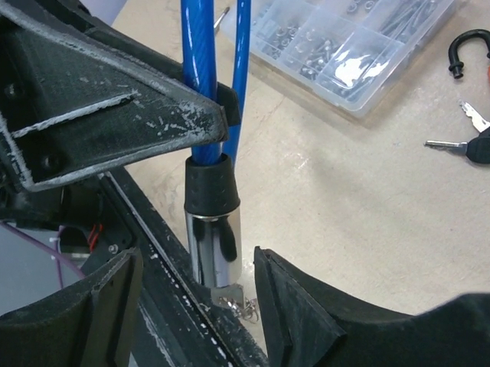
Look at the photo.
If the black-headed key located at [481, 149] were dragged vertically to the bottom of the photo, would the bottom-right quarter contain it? Yes
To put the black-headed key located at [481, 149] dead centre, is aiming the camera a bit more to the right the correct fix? Yes
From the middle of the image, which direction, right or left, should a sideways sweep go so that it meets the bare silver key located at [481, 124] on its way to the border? Right
